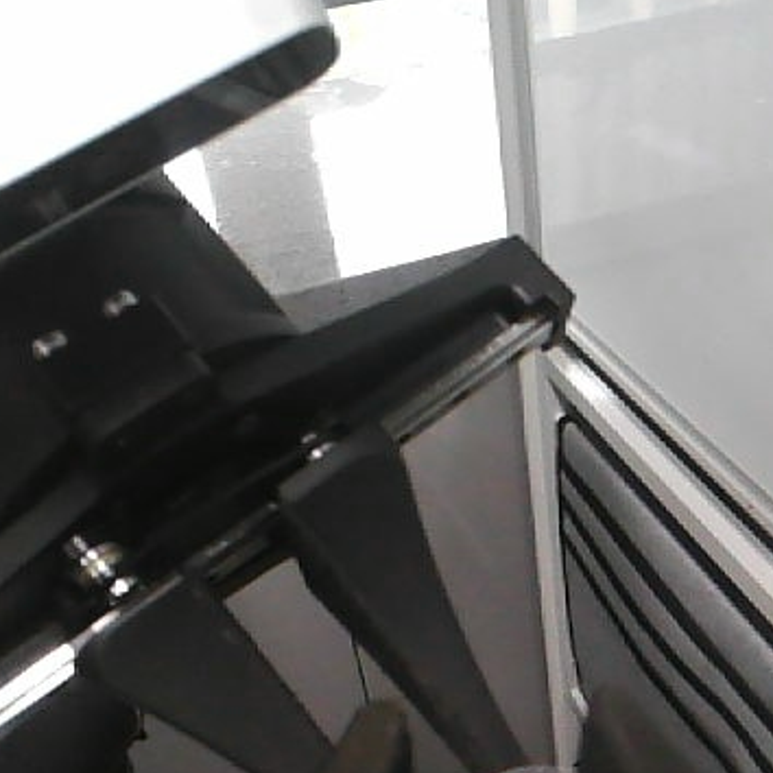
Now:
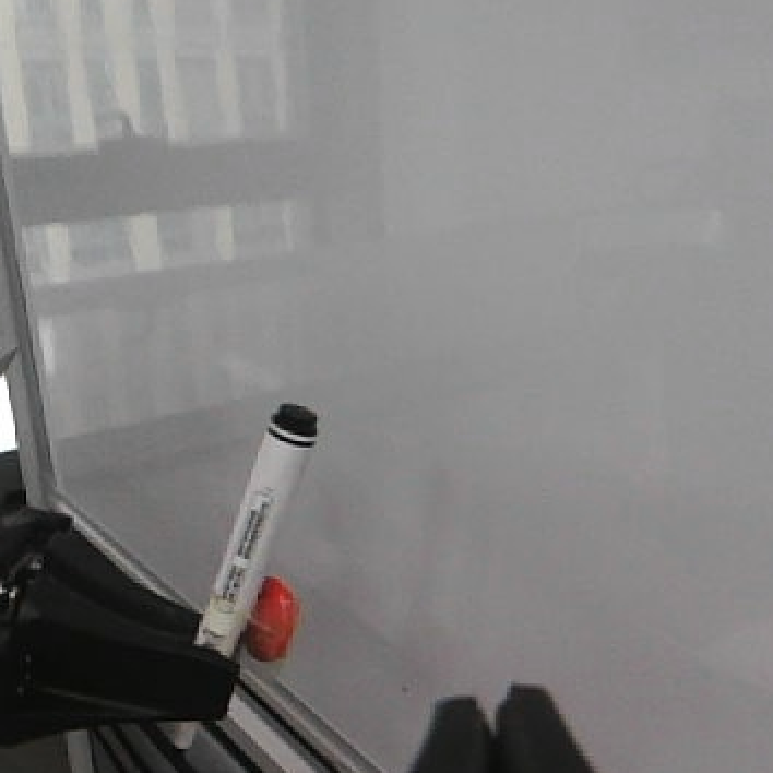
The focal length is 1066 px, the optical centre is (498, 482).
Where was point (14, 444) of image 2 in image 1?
[505, 230]
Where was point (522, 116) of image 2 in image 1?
out of view
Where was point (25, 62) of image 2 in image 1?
out of view
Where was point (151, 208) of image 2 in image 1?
out of view
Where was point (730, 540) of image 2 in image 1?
out of view
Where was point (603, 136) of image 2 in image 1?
out of view
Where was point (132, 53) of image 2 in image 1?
out of view
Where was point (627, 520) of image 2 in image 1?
out of view
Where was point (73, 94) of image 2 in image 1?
out of view
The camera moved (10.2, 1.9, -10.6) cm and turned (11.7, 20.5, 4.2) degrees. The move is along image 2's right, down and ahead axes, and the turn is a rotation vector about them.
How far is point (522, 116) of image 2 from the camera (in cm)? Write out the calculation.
Match in image 1: out of view, so can't triangulate
Depth ≈ 33.7 cm
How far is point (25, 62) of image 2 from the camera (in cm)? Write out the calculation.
Match in image 1: out of view, so can't triangulate
Depth ≈ 66.4 cm
